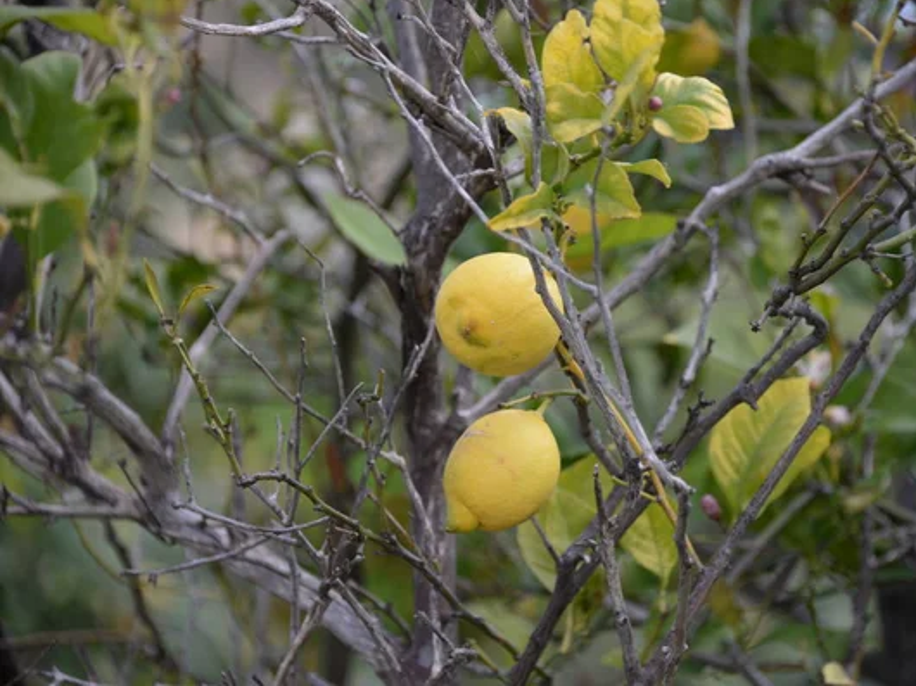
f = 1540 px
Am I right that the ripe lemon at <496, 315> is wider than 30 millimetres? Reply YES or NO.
YES
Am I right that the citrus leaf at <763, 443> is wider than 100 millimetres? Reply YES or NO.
NO
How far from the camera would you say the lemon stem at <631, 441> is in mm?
roughly 739 millimetres
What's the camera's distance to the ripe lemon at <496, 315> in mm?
roughly 720 millimetres
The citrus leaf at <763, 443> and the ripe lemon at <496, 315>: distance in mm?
roughly 260 millimetres
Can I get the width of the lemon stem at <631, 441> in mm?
roughly 4 millimetres
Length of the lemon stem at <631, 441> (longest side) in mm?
roughly 134 millimetres
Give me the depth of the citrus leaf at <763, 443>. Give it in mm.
roughly 915 millimetres
